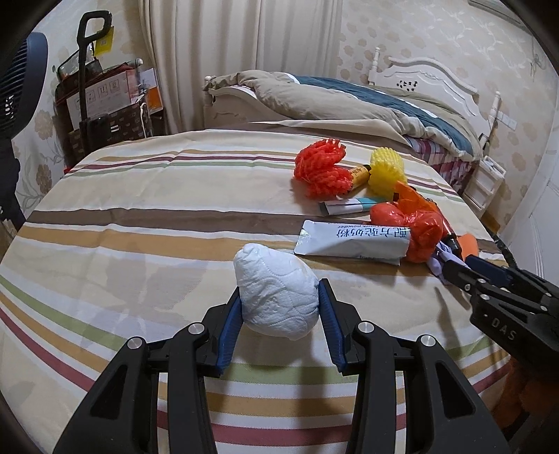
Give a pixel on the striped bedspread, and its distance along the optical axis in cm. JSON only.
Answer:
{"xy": [140, 217], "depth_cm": 18.9}

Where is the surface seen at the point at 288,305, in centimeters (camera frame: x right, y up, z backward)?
(0.4, -3.4, -10.0)

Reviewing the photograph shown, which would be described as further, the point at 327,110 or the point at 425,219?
the point at 327,110

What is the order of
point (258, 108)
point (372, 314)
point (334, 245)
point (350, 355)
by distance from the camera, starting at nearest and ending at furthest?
point (350, 355) → point (372, 314) → point (334, 245) → point (258, 108)

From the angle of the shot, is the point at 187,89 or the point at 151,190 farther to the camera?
the point at 187,89

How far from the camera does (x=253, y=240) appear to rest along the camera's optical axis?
0.590ft

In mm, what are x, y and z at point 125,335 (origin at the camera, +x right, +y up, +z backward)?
(-108, -70, -107)

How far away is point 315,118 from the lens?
49.9 centimetres

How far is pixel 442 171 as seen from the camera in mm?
869

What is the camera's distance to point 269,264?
103 millimetres

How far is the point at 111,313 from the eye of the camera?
4.54 inches

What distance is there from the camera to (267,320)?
0.100 m

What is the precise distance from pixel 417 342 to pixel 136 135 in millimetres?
1130

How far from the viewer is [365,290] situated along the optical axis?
0.500 feet

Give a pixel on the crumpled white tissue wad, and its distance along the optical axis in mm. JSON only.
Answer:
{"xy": [278, 292], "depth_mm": 100}

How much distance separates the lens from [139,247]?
162 millimetres

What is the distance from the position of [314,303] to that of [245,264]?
0.040 metres

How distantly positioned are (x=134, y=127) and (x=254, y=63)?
1.318m

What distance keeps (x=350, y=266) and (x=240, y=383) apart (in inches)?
4.73
